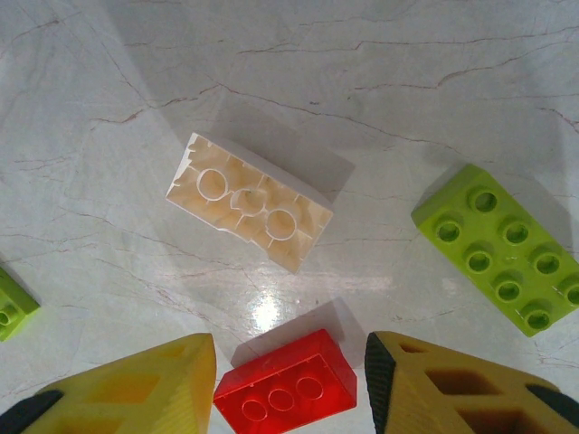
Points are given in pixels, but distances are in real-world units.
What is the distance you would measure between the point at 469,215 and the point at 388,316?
0.064 m

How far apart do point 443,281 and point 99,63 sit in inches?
7.33

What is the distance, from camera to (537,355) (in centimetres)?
15.9

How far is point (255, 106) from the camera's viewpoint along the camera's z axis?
15.4 centimetres

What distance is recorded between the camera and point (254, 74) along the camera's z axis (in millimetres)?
151

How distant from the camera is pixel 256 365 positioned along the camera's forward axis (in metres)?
0.179

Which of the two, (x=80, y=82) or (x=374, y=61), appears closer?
(x=374, y=61)

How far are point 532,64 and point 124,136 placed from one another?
0.175 m

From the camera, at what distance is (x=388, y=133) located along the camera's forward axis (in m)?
0.147

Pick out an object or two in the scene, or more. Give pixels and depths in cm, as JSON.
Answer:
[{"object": "upturned cream lego", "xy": [249, 214], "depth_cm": 15.0}, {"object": "red lego", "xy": [298, 371], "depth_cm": 16.0}]

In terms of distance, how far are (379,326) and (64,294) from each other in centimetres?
17.7

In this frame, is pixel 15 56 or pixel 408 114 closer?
pixel 408 114

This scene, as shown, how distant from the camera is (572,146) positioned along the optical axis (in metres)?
0.135

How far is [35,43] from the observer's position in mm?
167

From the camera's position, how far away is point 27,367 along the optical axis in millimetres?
227

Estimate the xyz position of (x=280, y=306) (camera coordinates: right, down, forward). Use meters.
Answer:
(-0.002, 0.044, 0.179)

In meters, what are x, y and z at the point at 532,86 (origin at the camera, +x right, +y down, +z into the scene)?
(0.093, -0.049, 0.132)

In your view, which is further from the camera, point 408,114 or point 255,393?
point 255,393
